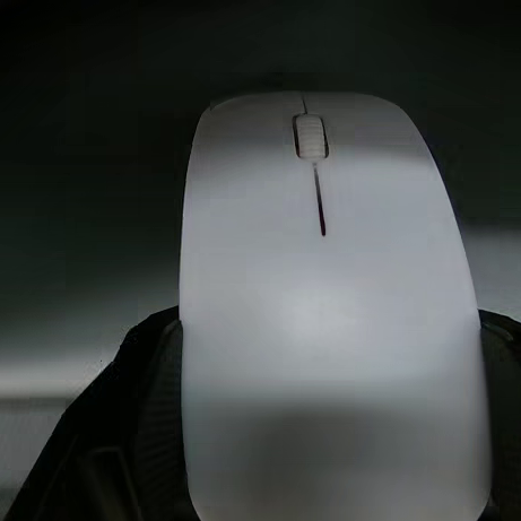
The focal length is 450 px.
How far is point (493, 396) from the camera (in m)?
0.081
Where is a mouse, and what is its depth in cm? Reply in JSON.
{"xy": [333, 384], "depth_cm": 7.6}
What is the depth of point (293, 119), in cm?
10.7
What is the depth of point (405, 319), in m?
0.082
